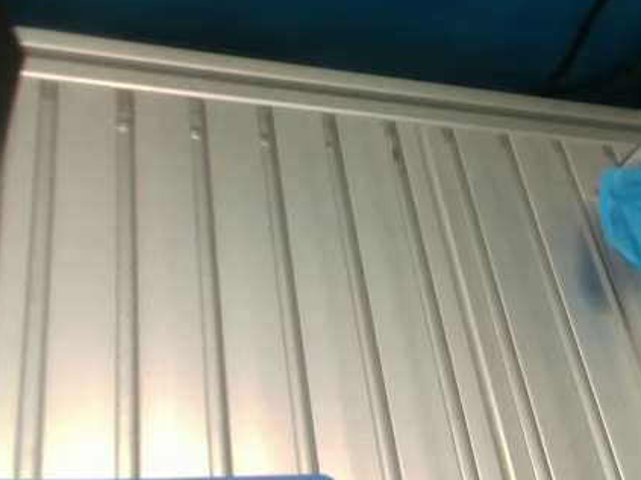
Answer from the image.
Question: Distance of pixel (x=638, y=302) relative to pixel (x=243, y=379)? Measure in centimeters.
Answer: 22.8 centimeters

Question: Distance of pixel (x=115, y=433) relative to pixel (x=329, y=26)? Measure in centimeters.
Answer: 31.0 centimeters

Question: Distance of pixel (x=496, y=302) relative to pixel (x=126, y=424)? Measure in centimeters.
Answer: 20.9 centimeters

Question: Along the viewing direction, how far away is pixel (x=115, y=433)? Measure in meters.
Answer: 0.401 meters

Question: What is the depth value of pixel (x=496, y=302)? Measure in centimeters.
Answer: 50.4 centimeters

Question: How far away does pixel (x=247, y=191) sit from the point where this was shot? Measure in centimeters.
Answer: 49.6 centimeters

